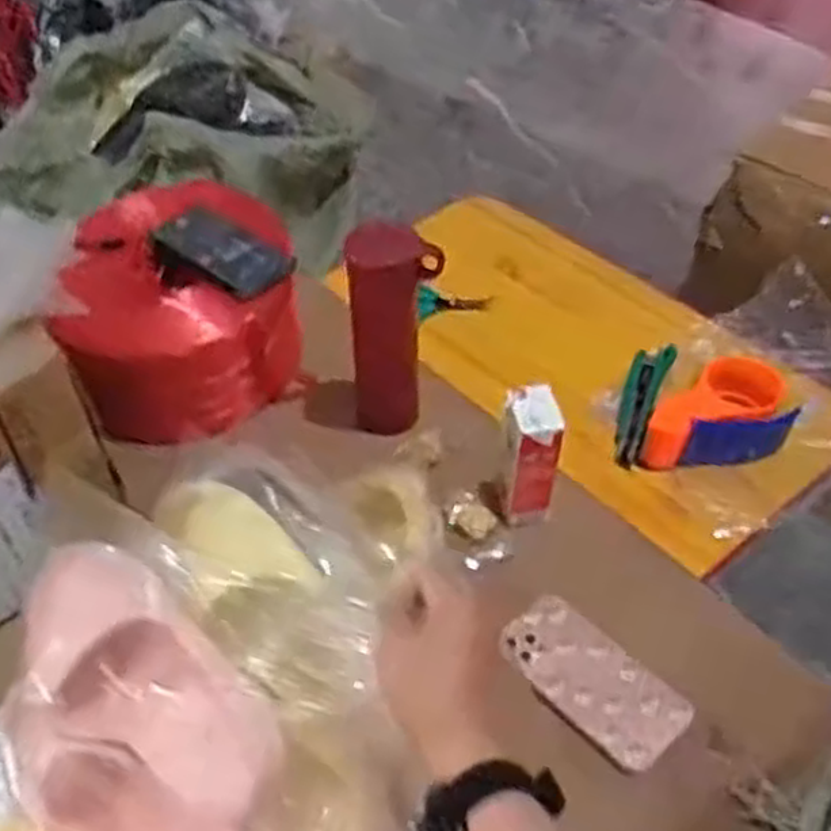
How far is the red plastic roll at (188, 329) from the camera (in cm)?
104.8
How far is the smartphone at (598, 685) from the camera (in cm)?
80.9
